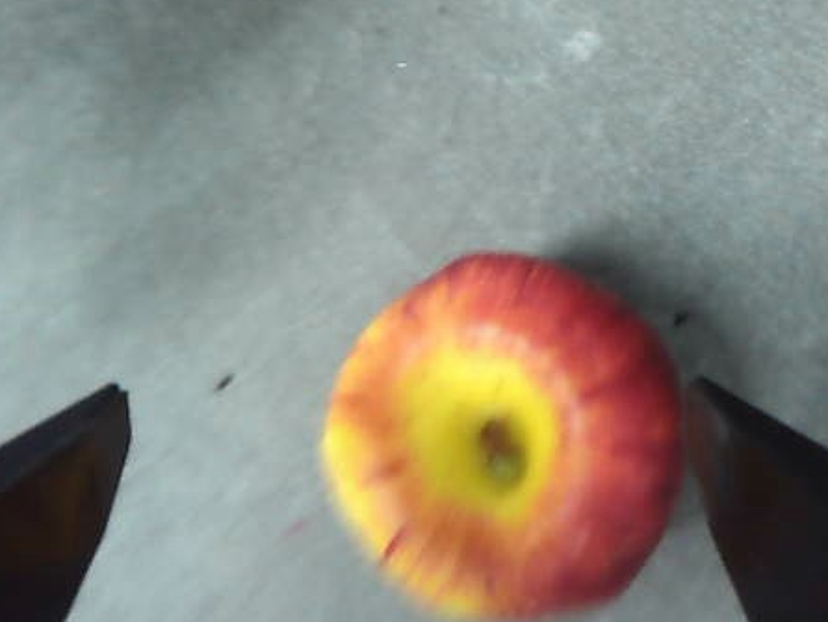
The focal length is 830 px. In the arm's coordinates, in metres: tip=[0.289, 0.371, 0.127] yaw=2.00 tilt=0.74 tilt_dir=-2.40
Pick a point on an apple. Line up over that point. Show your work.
Apple: pixel (500, 440)
Going straight down, the gripper lands at: (459, 425)
Offset right in the picture ≈ 0.008 m
Offset up in the picture ≈ -0.002 m
Picture right, in the arm's axes = (cos(yaw), sin(yaw)) = (cos(2.00), sin(2.00)) = (-0.416, 0.909)
Picture up, in the arm's axes = (-sin(yaw), cos(yaw)) = (-0.909, -0.416)
Move = offset right × picture right + offset up × picture up = 0.008 × (-0.416, 0.909) + (-0.002) × (-0.909, -0.416) = (-0.002, 0.008) m
New position = tip + move = (0.289, 0.371) + (-0.002, 0.008) = (0.287, 0.379) m
Length of the move = √((-0.002)² + 0.008²) = 0.008 m
Lined up to begin with (within 0.02 m)? 0.008 < 0.02, so yes
